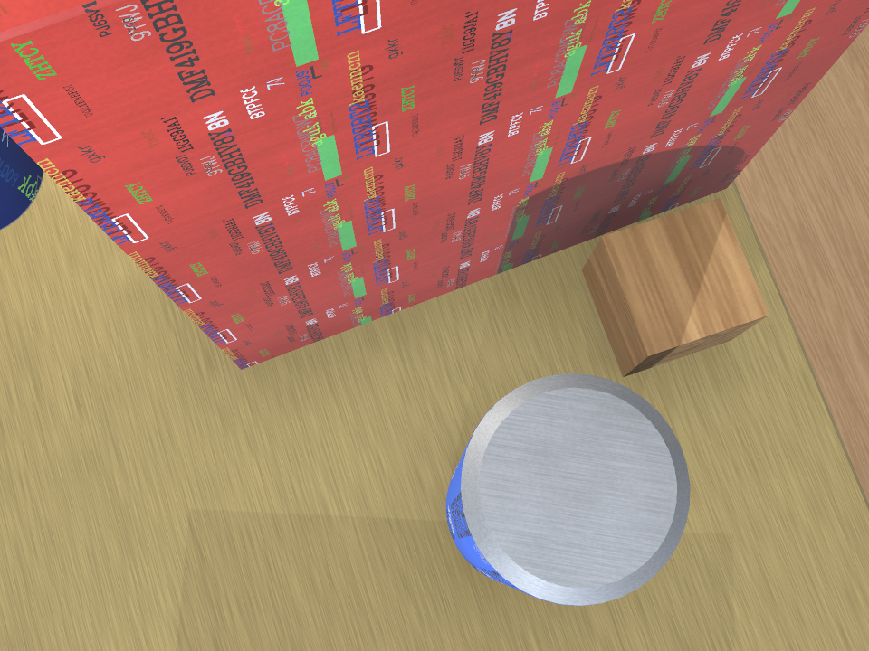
Order the cube at (673, 287) and the can at (570, 491) by distance to the camera: which is closest? Tell me briefly.
Should be the can.

Could you tell me how far apart the surface at (521, 388) and the cube at (673, 287) really are? Tell me briefly.
Around 0.116 meters, point to point.

From the camera's viewpoint, is the surface at (673, 476) closer in than the surface at (672, 247)? Answer yes or no.
yes

Q: distance between the can at (570, 491) and the surface at (688, 60)? Tell me briefly.
Around 0.105 meters, point to point.

Give the depth of the surface at (862, 99) relative to the camera. Tell me briefly.
The depth is 1.307 meters.

Find out if the surface at (521, 388) is farther than 0.11 meters from the camera
Answer yes or no.
yes

